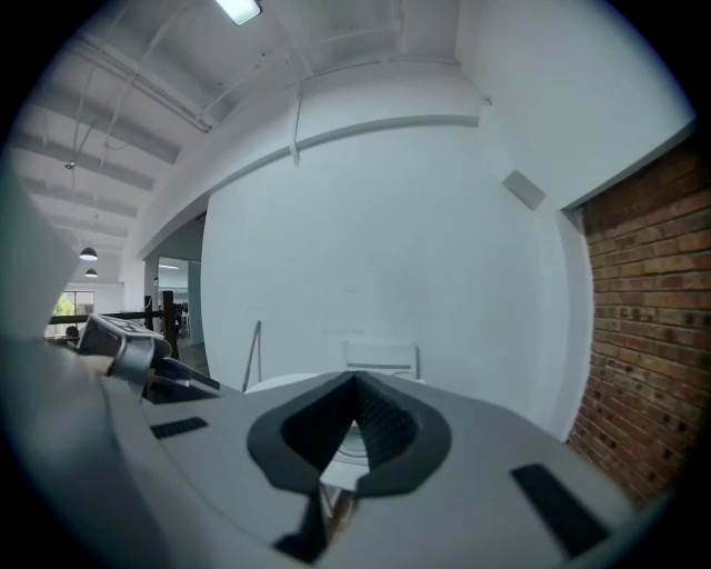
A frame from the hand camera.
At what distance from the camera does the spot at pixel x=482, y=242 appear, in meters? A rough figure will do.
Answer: Around 0.68 m
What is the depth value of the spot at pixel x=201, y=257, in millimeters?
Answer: Around 1131 mm
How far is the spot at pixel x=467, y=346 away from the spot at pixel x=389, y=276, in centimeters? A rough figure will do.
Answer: Around 50 cm
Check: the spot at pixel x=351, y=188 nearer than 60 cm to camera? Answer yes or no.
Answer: No
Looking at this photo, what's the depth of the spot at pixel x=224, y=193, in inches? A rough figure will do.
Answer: Around 43 in
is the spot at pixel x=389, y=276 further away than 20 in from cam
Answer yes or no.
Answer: Yes
